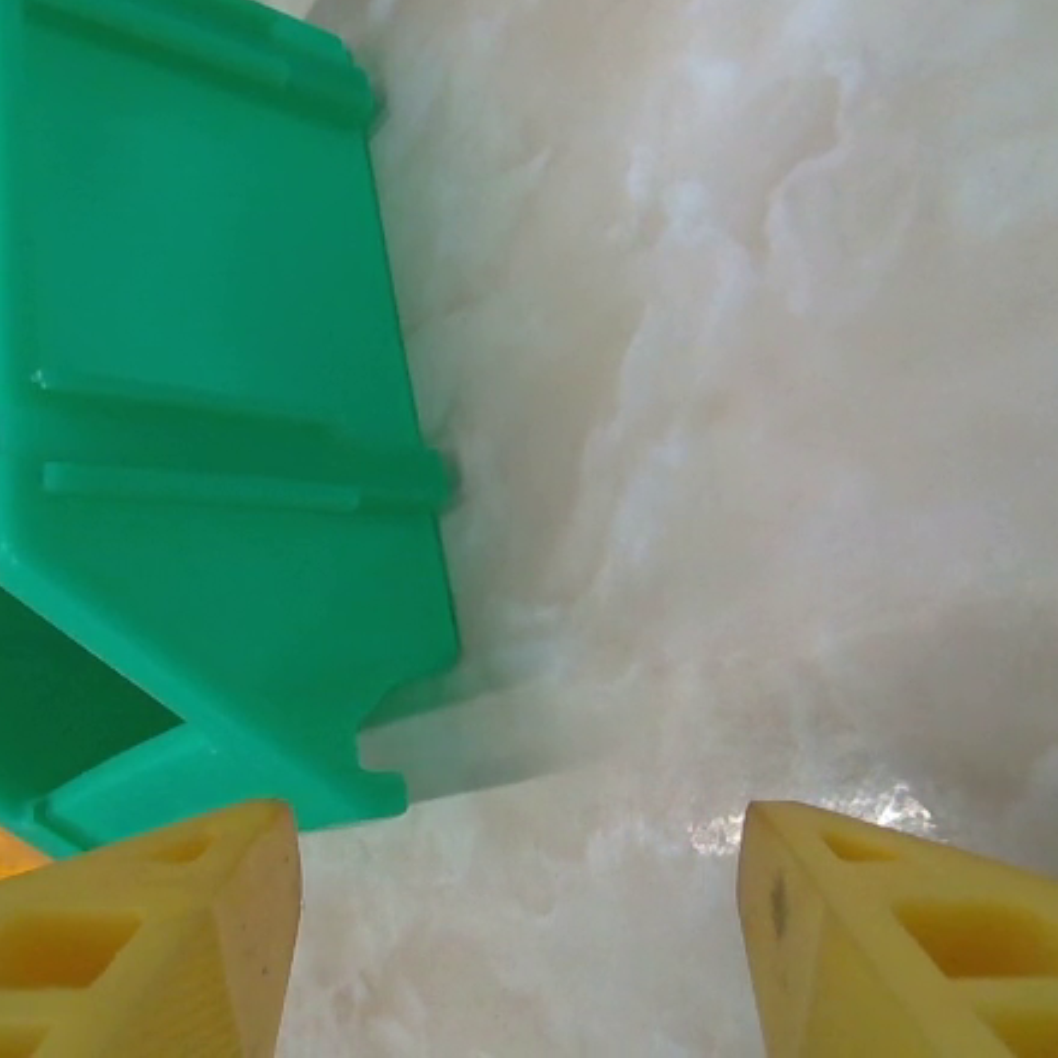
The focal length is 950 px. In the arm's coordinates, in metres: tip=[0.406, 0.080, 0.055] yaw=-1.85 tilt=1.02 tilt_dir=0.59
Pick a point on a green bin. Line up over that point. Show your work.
Green bin: pixel (155, 385)
Spot straight below the gripper: (784, 796)
Error right in the image: about -0.064 m
Error up in the image: about 0.057 m
Image right, in the arm's axes = (cos(yaw), sin(yaw)) = (cos(-1.85), sin(-1.85)) = (-0.276, -0.961)
Image up, in the arm's axes = (-sin(yaw), cos(yaw)) = (0.961, -0.276)
Move = error right * image right + error up * image up = -0.064 * (-0.276, -0.961) + 0.057 * (0.961, -0.276) = (0.072, 0.046) m
Goal = tip + move = (0.406, 0.080) + (0.072, 0.046) = (0.478, 0.126) m
Distance to move = sqrt(0.072^2 + 0.046^2) = 0.085 m
Lined up to begin with (within 0.02 m)? 0.085 >= 0.02, so no
